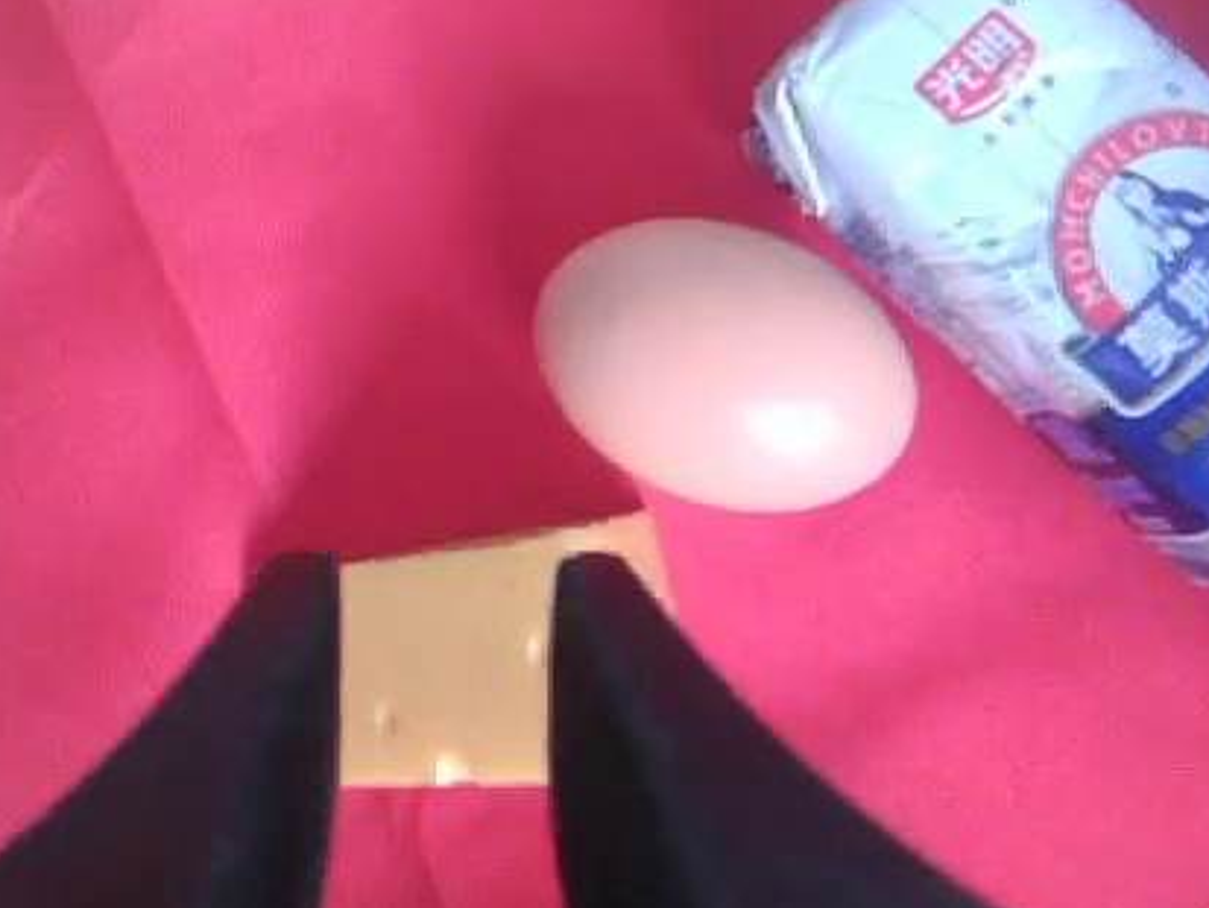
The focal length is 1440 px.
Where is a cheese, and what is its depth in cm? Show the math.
Location: (452, 678)
Edges: (501, 542), (505, 785)
Size in pixels = √((505 − 501)² + (785 − 542)²) = 243 px
Real size ≈ 3.4 cm
Distance from the camera = focal length × real size ÷ size in pixels = 1440 × 3.4 ÷ 243 = 20.1 cm
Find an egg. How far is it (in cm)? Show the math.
Location: (724, 361)
Edges: (536, 319), (917, 414)
Size in pixels = √((917 − 536)² + (414 − 319)²) = 393 px
Real size ≈ 5.9 cm
Distance from the camera = focal length × real size ÷ size in pixels = 1440 × 5.9 ÷ 393 = 21.6 cm
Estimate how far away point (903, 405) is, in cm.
21.8
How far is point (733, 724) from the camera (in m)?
0.089
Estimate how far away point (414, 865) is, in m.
0.235
